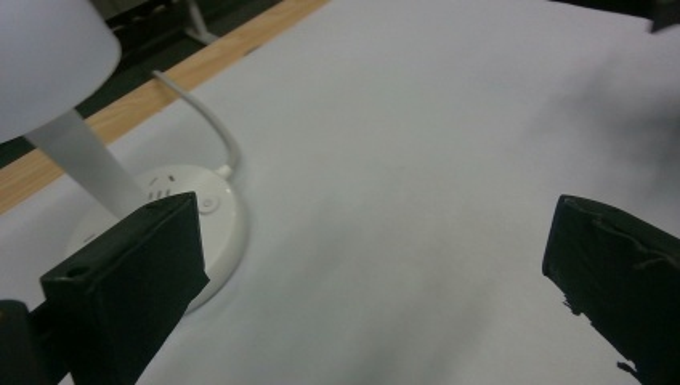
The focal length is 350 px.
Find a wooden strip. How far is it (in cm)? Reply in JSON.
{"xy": [31, 172], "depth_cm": 34.3}
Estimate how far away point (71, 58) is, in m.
0.12
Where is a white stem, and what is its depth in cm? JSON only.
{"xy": [64, 138], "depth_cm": 16.0}
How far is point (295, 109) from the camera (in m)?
0.34
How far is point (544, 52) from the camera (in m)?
0.36
